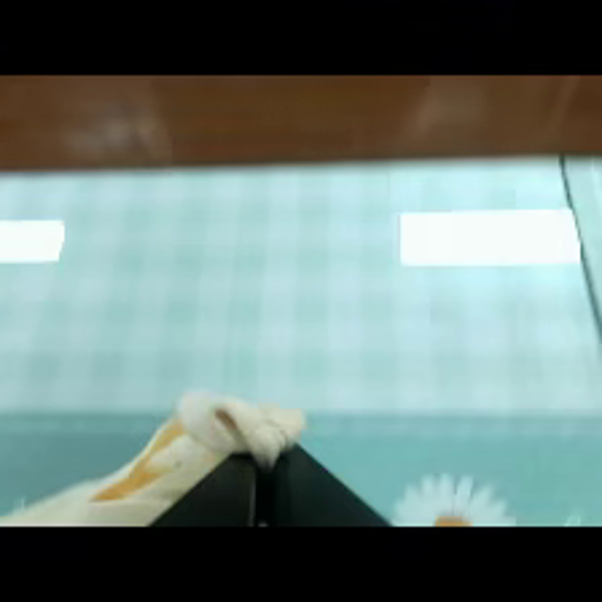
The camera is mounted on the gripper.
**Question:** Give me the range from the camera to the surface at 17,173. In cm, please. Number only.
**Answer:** 88.6

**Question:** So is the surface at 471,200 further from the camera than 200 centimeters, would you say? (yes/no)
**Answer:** no

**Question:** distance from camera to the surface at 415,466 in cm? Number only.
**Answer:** 63.7

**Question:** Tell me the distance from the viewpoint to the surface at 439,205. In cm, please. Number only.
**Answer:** 79.1

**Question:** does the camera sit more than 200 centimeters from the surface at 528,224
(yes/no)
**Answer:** no

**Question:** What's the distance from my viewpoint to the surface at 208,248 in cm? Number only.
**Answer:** 80.1

